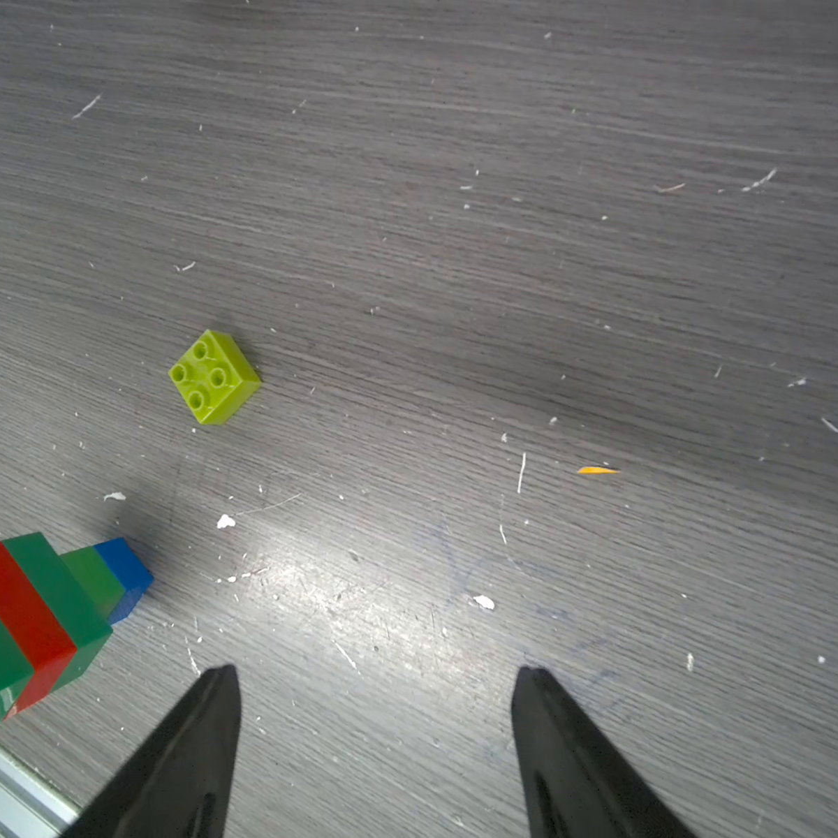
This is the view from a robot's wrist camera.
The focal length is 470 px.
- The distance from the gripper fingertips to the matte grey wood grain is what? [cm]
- Roughly 20.6 centimetres.
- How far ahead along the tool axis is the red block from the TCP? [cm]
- Roughly 8.5 centimetres.
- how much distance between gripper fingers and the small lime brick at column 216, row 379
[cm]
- Roughly 17.7 centimetres.
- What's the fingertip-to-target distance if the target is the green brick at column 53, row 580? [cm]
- Roughly 20.0 centimetres.
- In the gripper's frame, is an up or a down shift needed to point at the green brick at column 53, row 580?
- Down.
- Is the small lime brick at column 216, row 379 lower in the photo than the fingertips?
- No.
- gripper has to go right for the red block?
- No.
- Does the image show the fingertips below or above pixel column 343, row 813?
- Above.
